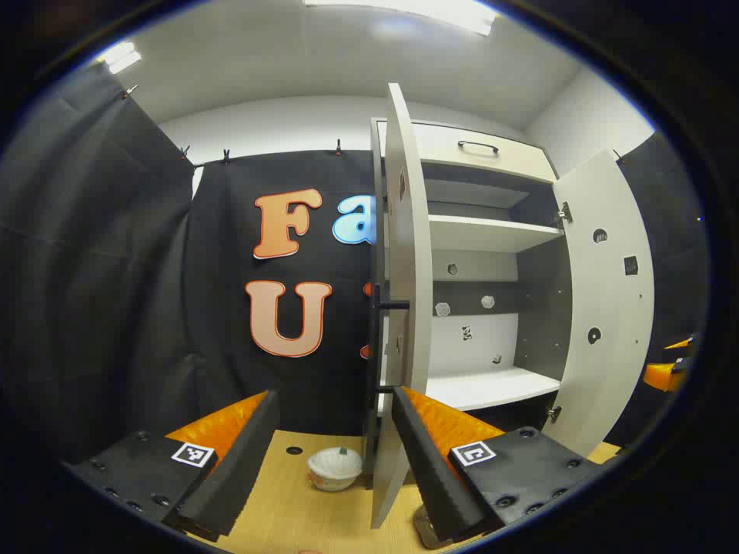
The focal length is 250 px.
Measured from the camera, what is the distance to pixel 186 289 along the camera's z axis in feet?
2.832

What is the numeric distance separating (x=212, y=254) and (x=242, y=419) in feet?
3.533

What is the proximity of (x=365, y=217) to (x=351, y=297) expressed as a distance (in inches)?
14.31

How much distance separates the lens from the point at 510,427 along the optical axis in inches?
20.24

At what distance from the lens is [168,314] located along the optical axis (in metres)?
0.736

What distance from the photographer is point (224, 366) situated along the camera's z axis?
2.829ft

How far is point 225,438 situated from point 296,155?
124.4 cm

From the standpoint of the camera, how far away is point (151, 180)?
0.636 m

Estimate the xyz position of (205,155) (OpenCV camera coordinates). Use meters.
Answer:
(-0.955, -0.860, 1.076)

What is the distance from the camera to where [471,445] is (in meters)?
0.068

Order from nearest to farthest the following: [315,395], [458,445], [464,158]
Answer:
1. [458,445]
2. [464,158]
3. [315,395]

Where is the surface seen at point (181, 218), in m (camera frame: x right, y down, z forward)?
(-0.873, -0.321, 0.882)

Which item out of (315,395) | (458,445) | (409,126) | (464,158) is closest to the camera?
(458,445)

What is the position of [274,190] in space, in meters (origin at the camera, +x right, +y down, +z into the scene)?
(-0.420, -0.452, 0.996)

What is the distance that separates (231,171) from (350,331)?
1050mm

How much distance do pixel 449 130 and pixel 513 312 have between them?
0.672m

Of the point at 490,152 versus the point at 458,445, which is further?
the point at 490,152

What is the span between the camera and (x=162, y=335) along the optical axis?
2.215 ft

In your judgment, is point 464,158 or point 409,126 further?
point 464,158

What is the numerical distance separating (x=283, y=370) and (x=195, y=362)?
0.402 meters

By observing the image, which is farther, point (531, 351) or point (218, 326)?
point (218, 326)

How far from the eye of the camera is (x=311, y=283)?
0.925 meters

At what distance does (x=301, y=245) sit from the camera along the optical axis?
946mm
